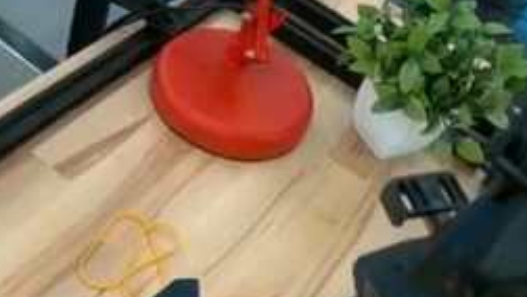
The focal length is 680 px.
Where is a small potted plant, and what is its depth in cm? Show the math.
Location: (444, 67)
Edges: (368, 146), (478, 18)
Size in pixels = sqrt((478 - 368)^2 + (146 - 18)^2) = 169 px
True size: about 15.0 cm
Distance from the camera = focal length * true size / size in pixels = 680 * 15.0 / 169 = 60.4 cm
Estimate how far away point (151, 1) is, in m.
0.621
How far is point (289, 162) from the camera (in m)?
0.598
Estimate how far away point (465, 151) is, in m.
0.535
